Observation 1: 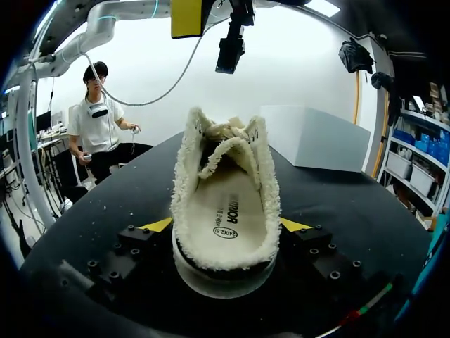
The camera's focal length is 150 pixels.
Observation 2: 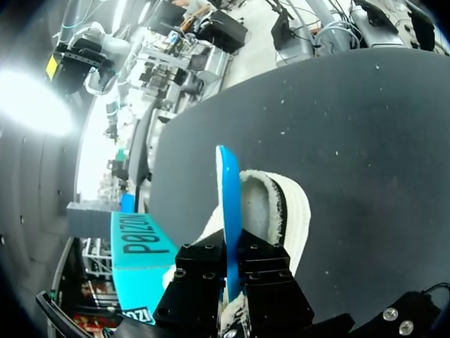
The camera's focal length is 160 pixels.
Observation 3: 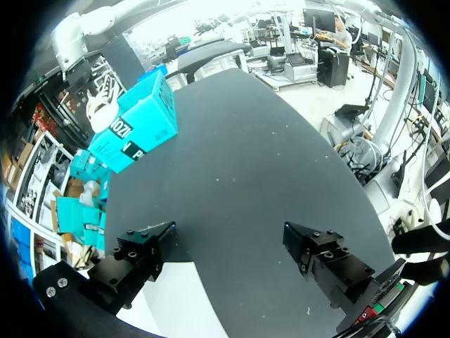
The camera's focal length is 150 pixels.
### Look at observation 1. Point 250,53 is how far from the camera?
about 1.059 m

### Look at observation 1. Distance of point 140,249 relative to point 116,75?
about 1.894 m

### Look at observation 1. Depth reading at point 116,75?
about 1.075 m

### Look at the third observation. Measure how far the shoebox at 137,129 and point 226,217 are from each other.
about 0.348 m

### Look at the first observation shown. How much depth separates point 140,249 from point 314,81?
about 1.031 m

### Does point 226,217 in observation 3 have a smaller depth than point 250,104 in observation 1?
yes

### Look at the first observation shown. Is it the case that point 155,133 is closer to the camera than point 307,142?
no

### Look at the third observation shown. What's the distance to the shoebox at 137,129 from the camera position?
about 0.358 m

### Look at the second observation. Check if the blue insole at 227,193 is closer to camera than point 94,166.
yes

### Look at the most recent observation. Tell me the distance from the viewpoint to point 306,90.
about 1.562 m

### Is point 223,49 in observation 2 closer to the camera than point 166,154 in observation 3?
no

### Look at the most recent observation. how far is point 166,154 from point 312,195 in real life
about 0.386 m

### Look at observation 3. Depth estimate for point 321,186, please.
about 0.245 m

